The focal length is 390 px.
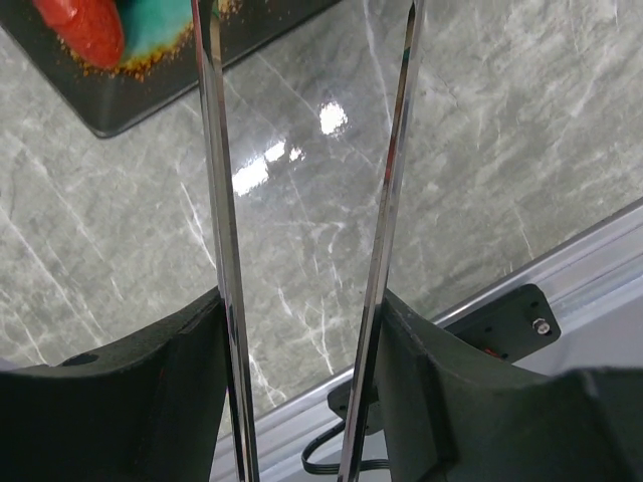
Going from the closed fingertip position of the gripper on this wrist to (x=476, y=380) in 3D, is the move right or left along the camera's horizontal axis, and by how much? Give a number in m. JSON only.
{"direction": "right", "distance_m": 0.031}

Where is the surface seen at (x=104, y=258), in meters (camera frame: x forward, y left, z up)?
(0.255, 0.140, -0.010)

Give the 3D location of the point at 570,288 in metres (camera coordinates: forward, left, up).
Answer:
(0.314, -0.202, -0.036)

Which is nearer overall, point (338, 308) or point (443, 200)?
point (443, 200)

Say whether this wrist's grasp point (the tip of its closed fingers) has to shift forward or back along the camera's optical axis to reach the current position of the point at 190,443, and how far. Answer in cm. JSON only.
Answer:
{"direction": "back", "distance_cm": 5.4}

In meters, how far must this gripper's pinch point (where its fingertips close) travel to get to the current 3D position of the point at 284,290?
0.138

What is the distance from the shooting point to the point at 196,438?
0.101m

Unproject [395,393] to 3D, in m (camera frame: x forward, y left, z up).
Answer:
(0.102, -0.020, -0.039)

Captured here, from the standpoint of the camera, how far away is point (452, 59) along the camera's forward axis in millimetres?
215

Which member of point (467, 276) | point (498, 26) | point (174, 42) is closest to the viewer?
point (174, 42)

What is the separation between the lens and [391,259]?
279 millimetres

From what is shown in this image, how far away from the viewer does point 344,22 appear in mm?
200

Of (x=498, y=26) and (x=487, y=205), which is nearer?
(x=498, y=26)

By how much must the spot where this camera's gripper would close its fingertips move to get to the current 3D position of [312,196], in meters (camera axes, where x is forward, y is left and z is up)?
(0.099, -0.001, 0.047)

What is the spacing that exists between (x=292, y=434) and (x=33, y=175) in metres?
0.299

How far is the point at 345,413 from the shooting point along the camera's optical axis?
35.0cm

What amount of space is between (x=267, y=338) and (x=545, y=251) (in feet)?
0.725

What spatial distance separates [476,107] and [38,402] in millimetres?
244

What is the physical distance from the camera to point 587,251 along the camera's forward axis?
29.6cm

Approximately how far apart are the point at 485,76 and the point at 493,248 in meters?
0.122

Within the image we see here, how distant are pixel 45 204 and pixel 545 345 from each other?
38.6 centimetres

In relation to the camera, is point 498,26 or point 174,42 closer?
point 174,42

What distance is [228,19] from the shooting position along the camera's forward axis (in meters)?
0.177

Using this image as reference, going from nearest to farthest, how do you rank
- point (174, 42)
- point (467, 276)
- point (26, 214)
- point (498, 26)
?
point (174, 42)
point (498, 26)
point (26, 214)
point (467, 276)

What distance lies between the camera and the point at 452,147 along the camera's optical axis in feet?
0.793

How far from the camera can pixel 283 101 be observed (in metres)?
0.217

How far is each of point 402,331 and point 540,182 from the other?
0.711ft
